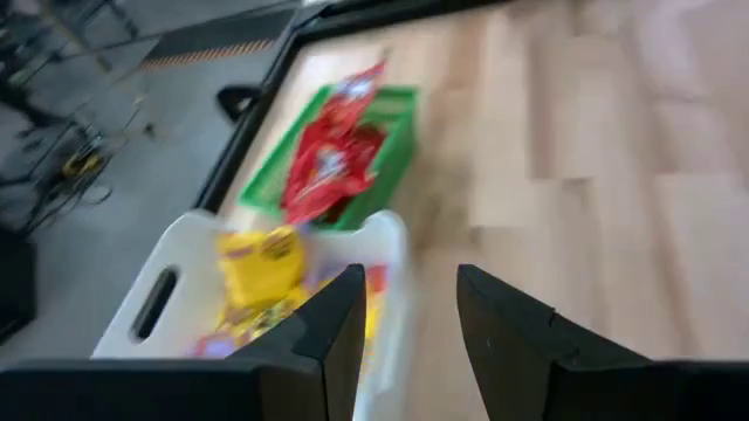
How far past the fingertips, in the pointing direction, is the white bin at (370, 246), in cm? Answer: about 14.2 cm
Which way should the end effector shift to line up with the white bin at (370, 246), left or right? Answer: left
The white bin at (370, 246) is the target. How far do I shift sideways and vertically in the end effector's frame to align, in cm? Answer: left 1.6 cm, then down 5.4 cm
